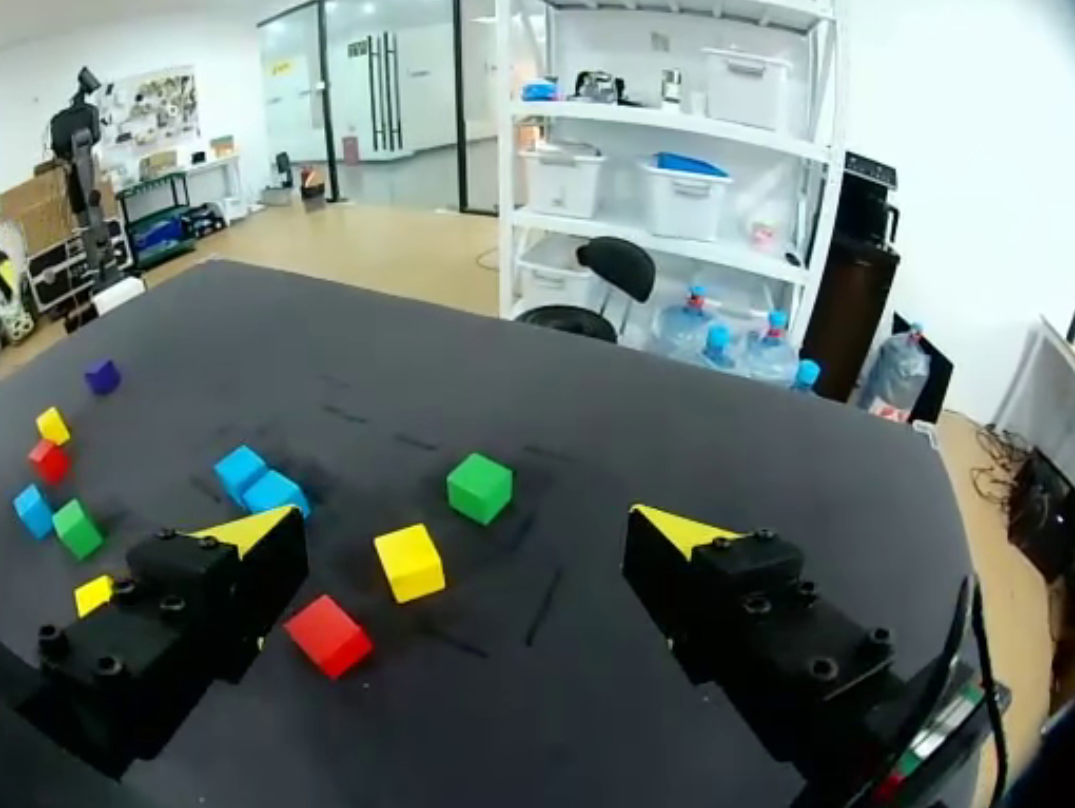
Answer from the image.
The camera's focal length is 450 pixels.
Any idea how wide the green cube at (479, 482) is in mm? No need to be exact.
39 mm.
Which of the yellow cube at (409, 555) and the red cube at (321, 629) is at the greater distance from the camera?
The yellow cube.
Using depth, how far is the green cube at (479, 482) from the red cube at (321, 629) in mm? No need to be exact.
131 mm.
